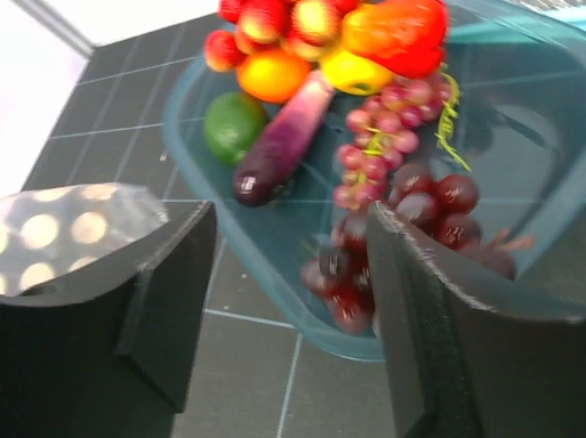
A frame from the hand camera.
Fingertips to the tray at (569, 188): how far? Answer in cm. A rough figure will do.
16 cm.

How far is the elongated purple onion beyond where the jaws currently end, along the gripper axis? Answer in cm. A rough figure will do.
17 cm.

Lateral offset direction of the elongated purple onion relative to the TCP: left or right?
Left.

